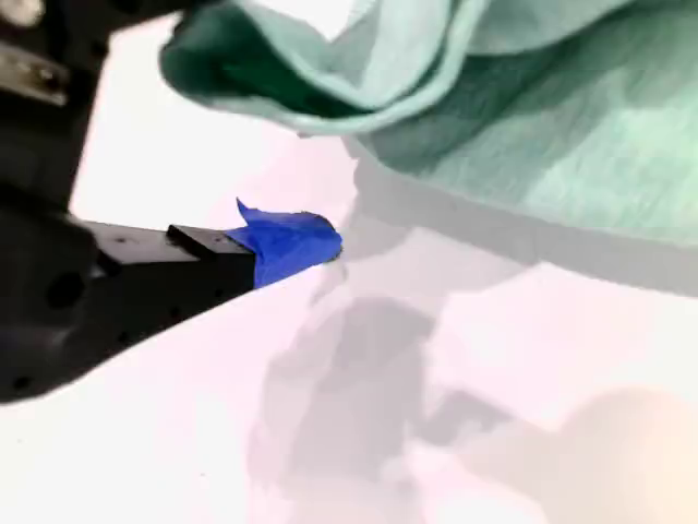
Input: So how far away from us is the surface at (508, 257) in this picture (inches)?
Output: About 4.7 in.
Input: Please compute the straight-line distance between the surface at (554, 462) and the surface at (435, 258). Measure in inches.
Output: 2.4 in
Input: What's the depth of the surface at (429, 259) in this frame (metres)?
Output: Somewhere near 0.136 m.
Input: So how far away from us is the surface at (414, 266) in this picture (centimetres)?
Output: 13.8 cm or so.
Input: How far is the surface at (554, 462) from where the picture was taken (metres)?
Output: Its depth is about 0.102 m.
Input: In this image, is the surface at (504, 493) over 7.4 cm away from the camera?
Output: Yep.
